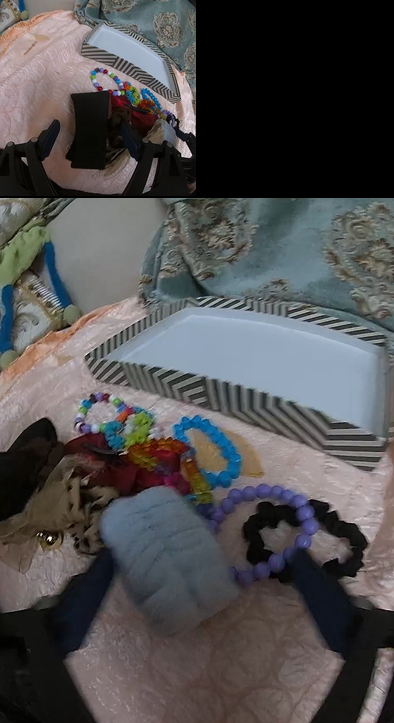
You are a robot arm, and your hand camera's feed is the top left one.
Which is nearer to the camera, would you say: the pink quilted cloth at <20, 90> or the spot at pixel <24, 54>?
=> The pink quilted cloth at <20, 90>.
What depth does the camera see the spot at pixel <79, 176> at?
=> 10.5 cm.
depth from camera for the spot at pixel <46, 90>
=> 13.6 cm.
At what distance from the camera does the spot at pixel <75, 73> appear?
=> 16.8 cm.
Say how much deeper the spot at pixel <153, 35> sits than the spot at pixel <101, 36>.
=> 6.0 cm.
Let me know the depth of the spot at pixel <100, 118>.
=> 11.0 cm.
